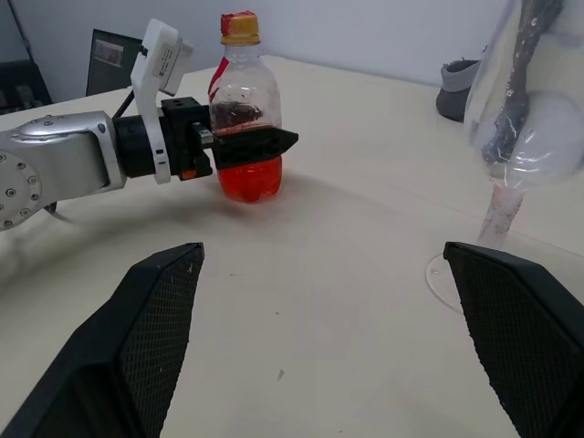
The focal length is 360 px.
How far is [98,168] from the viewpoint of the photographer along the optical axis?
0.931 ft

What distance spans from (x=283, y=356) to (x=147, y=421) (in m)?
0.17

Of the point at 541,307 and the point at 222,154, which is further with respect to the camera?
the point at 222,154

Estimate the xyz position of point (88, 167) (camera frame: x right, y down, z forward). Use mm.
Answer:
(-154, -40, 278)

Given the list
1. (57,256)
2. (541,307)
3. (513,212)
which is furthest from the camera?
(57,256)

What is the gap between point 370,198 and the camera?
14.73 inches

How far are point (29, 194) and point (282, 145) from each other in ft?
0.66

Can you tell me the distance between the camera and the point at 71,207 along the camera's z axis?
36.0 cm

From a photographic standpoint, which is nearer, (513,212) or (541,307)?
(541,307)

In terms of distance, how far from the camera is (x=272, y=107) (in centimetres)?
31.4

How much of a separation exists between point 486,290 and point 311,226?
0.832 ft

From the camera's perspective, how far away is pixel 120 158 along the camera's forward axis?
0.958ft

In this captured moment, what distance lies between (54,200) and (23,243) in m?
0.08

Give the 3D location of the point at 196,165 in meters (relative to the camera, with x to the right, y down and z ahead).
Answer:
(-0.080, -0.047, 0.318)

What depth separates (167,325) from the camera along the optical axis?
74 mm

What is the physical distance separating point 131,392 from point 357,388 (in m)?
0.18

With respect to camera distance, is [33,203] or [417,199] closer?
[33,203]

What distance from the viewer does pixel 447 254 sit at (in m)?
0.10

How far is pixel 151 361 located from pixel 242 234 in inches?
10.16

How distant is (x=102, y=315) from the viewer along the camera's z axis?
6.4 centimetres

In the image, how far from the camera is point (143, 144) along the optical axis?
0.958 ft

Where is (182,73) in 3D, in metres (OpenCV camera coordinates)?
(-0.083, -0.114, 0.282)

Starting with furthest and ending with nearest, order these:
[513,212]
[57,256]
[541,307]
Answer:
[57,256] → [513,212] → [541,307]
